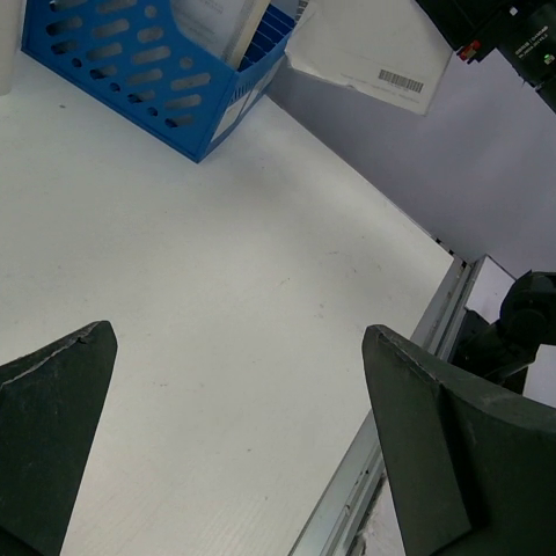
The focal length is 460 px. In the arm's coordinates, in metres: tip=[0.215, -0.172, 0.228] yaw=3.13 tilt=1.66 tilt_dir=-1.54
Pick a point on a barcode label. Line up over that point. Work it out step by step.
Barcode label: pixel (396, 80)
Going straight down, the gripper lands at: (96, 522)
Gap right in the image ≈ 0.171 m
Gap up in the image ≈ 0.406 m
Image right, in the arm's axes = (cos(yaw), sin(yaw)) = (cos(3.13), sin(3.13)) = (-1.000, 0.012)
Image up, in the arm's axes = (-sin(yaw), cos(yaw)) = (-0.012, -1.000)
Move = gap right × image right + gap up × image up = 0.171 × (-1.000, 0.012) + 0.406 × (-0.012, -1.000) = (-0.176, -0.404) m
Goal = tip + move = (0.215, -0.172) + (-0.176, -0.404) = (0.039, -0.576) m
Distance to move = √((-0.176)² + (-0.404)²) = 0.441 m
Lined up already (within 0.02 m)? 0.441 ≥ 0.02, so no
